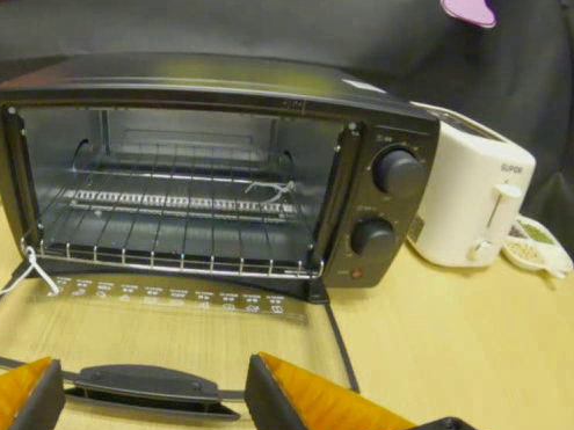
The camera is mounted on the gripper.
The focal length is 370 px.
Q1. need distance the white appliance near column 467, row 194 to the door handle near column 149, row 386
In centimeters, please. Reply in plain English.
A1. The white appliance near column 467, row 194 and the door handle near column 149, row 386 sit about 35.4 cm from each other.

Q2. I want to know how far the door handle near column 149, row 386 is from the camera. In centimeters, please. Reply in plain English.
A2. The range from the camera to the door handle near column 149, row 386 is 17.4 cm.

Q3. Tell me which of the black toaster oven near column 206, row 172 and the white appliance near column 467, row 194 sits nearer to the lens. Reply in plain English.
A3. Looking at the black toaster oven near column 206, row 172 and the white appliance near column 467, row 194, what sits nearer the lens is the white appliance.

Q4. What is the depth value of pixel column 400, row 371 in centimeters? Reply in plain English.
A4. Pixel column 400, row 371 has a depth from the camera of 27.5 cm.

Q5. How far is pixel column 130, row 372 from me, looking through this camera in centimeters? Reply in plain English.
A5. Seen from the camera, pixel column 130, row 372 lies at a depth of 17.8 cm.

